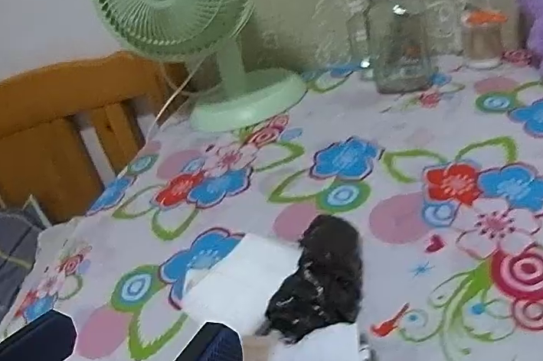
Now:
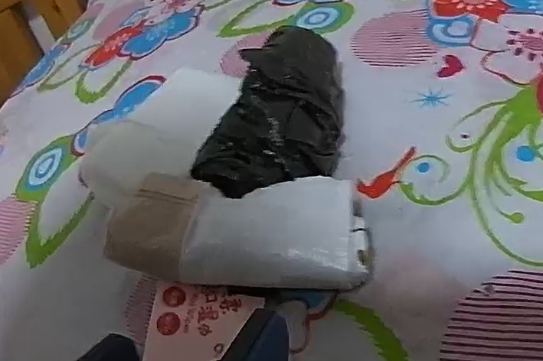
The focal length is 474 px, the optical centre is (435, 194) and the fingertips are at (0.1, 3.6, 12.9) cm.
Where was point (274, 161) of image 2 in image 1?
[318, 314]
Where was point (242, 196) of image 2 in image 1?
[299, 340]
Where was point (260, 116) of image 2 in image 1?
[310, 285]
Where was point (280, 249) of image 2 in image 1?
out of view
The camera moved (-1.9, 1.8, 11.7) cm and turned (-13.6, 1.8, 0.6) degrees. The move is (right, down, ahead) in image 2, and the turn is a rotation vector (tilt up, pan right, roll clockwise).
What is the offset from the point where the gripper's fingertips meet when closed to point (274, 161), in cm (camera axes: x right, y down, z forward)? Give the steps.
In image 1: (318, 314)
Lens distortion: too large to triangulate
Estimated depth: about 16.3 cm
Right of the camera: about -5.8 cm
Down from the camera: about -1.2 cm
Offset = (right, down, depth) - fingertips = (-5.8, -1.2, 16.3) - (0.1, 3.6, 12.9) = (-5.9, -4.8, 3.4) cm
Is that point where the fingertips would close? no
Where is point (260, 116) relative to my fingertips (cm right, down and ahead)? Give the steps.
In image 1: (310, 285)
Lens distortion: too large to triangulate
Estimated depth: about 16.7 cm
Right of the camera: about -6.6 cm
Down from the camera: about -2.9 cm
Offset = (right, down, depth) - fingertips = (-6.6, -2.9, 16.7) - (0.1, 3.6, 12.9) = (-6.7, -6.5, 3.8) cm
Is that point where the fingertips would close? no
